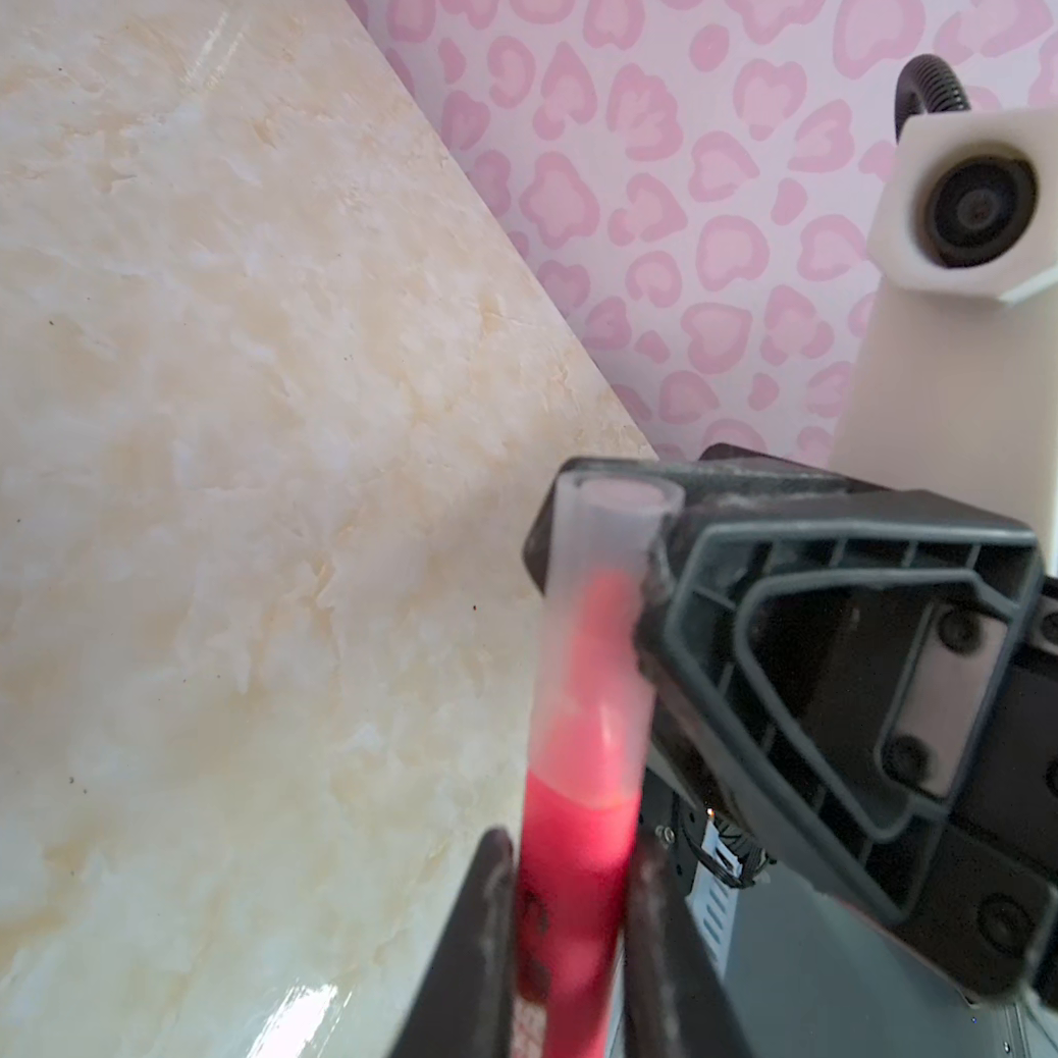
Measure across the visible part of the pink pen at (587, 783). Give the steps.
True span ≈ 1.4 cm
Edges: (527, 777), (640, 789)
Apparent span = sqrt((640 - 527)^2 + (789 - 777)^2) = 114 px
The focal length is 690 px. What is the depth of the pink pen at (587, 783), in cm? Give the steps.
Distance = focal length * true span / apparent span = 690 * 1.4 / 114 = 8.5 cm
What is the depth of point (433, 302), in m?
0.539
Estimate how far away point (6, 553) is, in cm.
25.3
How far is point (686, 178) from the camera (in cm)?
67.5
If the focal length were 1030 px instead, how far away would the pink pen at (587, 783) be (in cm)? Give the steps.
Distance = focal length * true span / apparent span = 1030 * 1.4 / 114 = 12.6 cm
